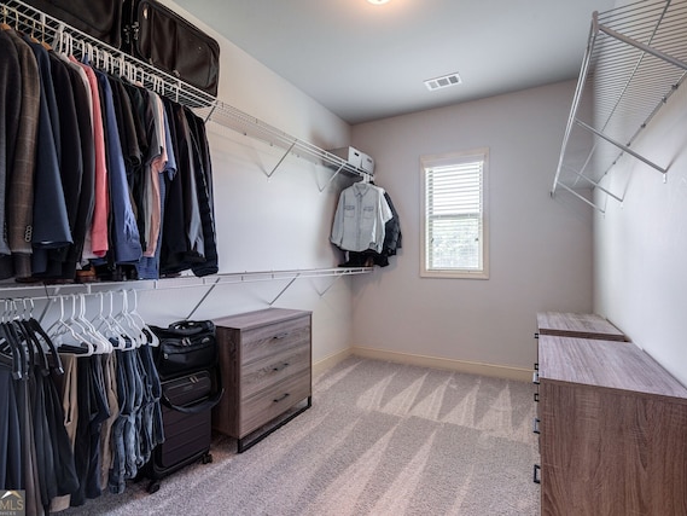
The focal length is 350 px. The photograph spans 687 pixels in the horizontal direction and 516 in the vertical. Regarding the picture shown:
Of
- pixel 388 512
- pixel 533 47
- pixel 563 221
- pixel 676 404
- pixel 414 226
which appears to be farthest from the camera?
pixel 414 226

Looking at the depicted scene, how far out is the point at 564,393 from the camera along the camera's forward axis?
1.24 m

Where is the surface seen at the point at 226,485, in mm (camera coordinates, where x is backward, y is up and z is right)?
(-1754, -1139, -589)

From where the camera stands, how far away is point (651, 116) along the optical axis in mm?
1557

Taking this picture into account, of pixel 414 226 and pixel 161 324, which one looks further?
pixel 414 226

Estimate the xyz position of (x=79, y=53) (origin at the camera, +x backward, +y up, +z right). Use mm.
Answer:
(-1591, 939, -1218)

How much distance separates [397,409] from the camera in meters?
2.66

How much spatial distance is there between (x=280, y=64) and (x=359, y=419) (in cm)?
277

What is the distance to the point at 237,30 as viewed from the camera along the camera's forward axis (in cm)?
238

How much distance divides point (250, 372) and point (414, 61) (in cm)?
255

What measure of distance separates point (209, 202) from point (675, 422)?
198 cm

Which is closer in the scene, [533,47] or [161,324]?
[161,324]

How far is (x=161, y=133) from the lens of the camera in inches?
59.5

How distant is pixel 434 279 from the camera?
3681mm

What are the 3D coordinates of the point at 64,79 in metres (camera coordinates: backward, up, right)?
(-1.23, 0.63, -0.99)

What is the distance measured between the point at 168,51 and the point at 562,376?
231cm

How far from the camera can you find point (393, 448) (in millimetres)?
2118

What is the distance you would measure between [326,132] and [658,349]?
310cm

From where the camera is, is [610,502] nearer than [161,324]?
Yes

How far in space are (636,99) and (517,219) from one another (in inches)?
74.5

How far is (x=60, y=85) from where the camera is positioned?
48.1 inches

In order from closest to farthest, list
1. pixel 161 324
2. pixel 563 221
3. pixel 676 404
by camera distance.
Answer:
pixel 676 404, pixel 161 324, pixel 563 221

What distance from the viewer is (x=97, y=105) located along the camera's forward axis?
131 centimetres
